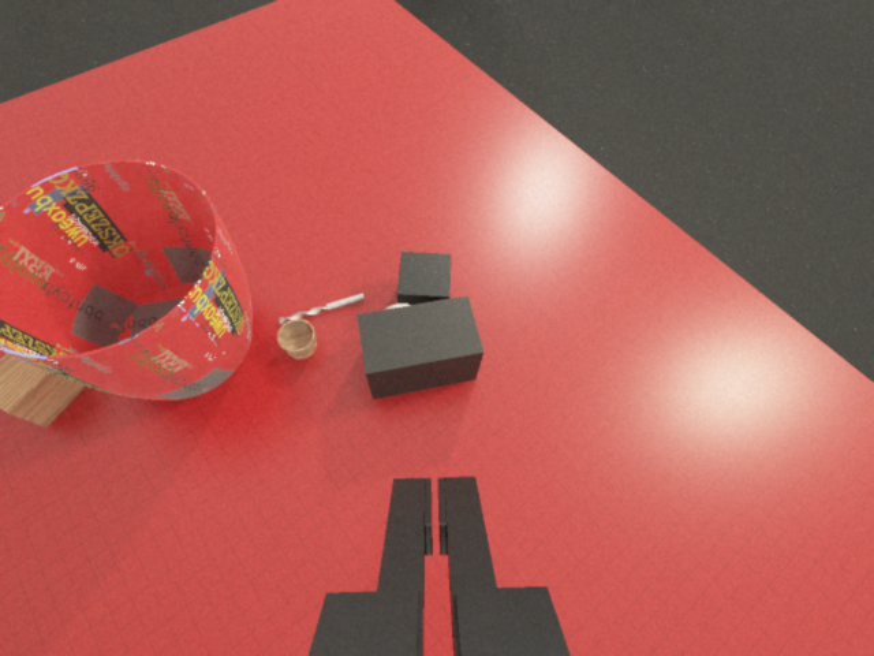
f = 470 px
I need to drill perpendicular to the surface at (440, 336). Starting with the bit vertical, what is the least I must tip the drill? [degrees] About 0 deg.
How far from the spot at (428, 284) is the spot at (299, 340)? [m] About 0.129 m.
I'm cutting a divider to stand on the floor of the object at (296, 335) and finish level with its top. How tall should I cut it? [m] About 0.016 m.
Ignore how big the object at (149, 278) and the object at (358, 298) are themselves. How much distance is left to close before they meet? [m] About 0.023 m.
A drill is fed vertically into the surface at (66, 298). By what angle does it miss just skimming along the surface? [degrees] About 10 deg.
